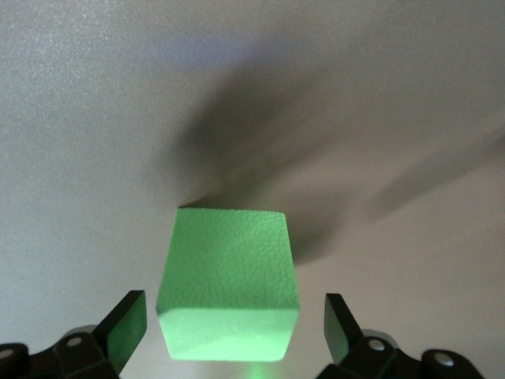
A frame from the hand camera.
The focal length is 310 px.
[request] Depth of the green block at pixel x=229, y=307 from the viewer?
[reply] I'd say 127mm.
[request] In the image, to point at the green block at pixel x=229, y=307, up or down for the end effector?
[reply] Up in the wrist-cam view.
